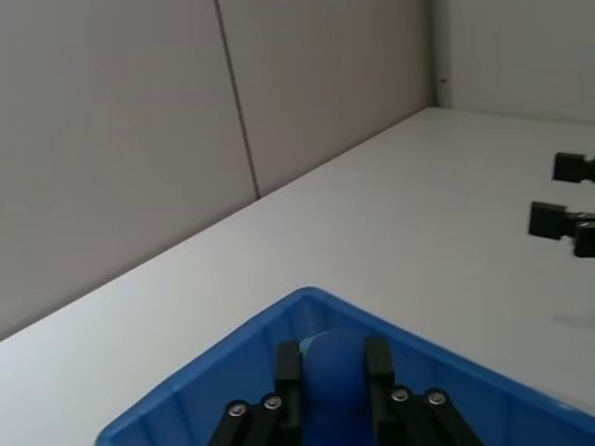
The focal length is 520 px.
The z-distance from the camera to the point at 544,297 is 45.2 centimetres.
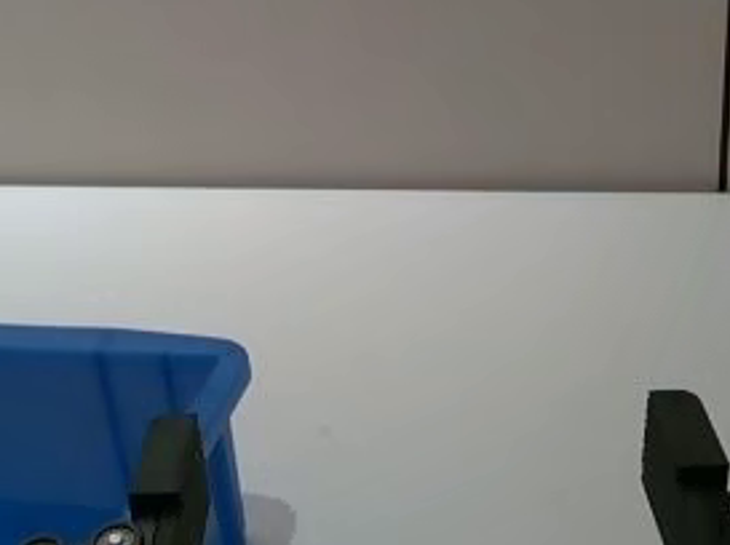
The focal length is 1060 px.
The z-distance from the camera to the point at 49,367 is 36.5 centimetres.
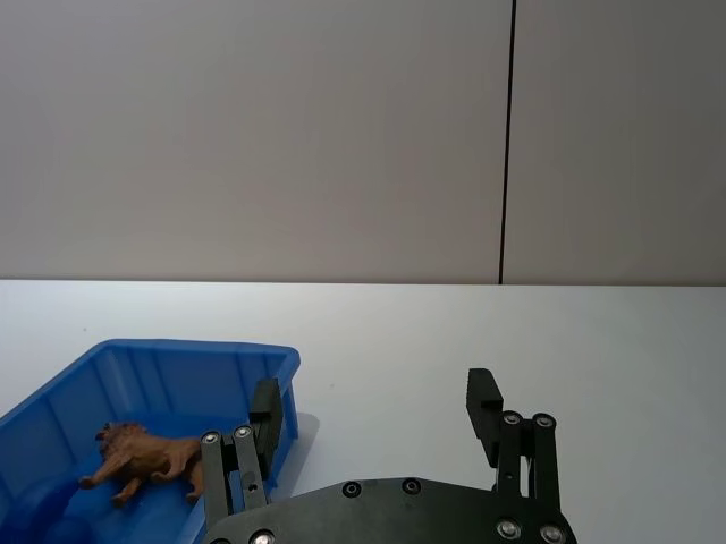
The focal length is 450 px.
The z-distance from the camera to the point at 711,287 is 53.3 centimetres.
